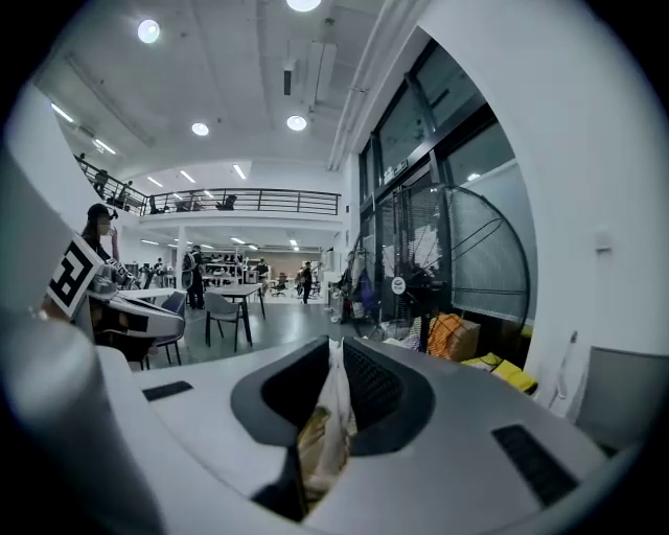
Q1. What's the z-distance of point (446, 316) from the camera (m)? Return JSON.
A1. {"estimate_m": 1.07}

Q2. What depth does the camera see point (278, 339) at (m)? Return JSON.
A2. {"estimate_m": 2.24}

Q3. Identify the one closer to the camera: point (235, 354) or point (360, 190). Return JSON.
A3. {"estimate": "point (235, 354)"}

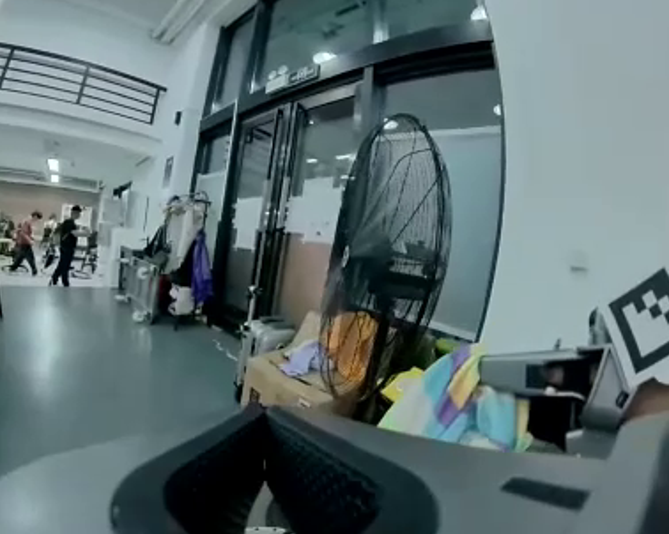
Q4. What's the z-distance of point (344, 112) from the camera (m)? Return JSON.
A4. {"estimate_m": 2.09}

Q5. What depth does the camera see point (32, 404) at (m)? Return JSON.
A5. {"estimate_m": 0.76}

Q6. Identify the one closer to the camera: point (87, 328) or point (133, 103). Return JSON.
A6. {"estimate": "point (87, 328)"}

